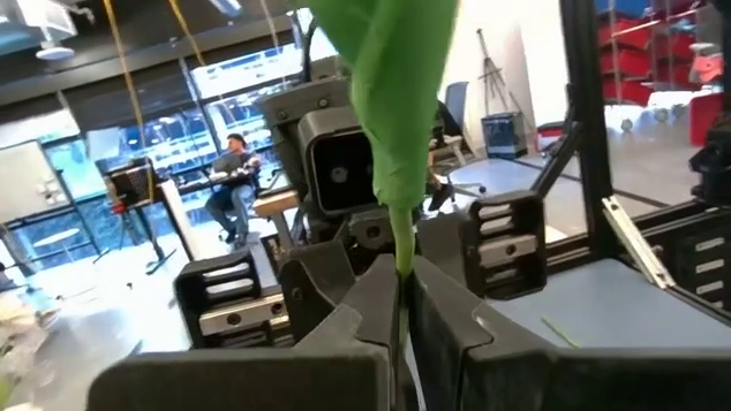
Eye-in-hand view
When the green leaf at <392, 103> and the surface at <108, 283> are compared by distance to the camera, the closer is the green leaf at <392, 103>.
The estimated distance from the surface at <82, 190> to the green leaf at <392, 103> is 4.59 meters.
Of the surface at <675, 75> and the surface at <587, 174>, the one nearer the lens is the surface at <587, 174>.
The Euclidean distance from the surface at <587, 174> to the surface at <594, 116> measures 0.09 meters.
